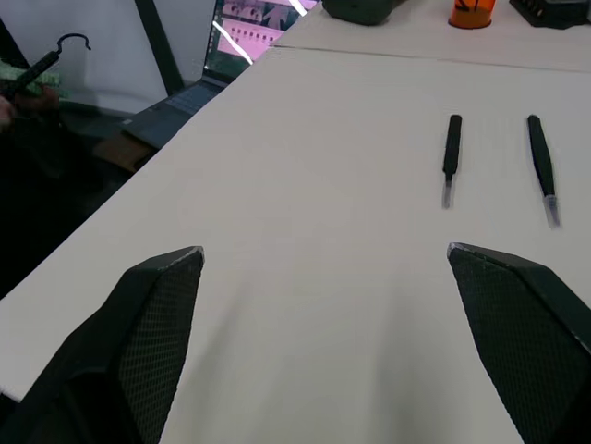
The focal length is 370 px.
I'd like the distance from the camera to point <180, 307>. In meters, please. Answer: Around 0.085 m.
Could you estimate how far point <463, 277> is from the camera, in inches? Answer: The camera is 3.8 in from point <463, 277>.
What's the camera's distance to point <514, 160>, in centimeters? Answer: 24.1 cm, roughly.
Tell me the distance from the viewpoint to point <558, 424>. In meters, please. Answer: Estimated at 0.062 m.
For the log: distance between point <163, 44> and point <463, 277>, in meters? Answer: About 1.195 m apart.
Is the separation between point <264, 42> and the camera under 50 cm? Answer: Nope
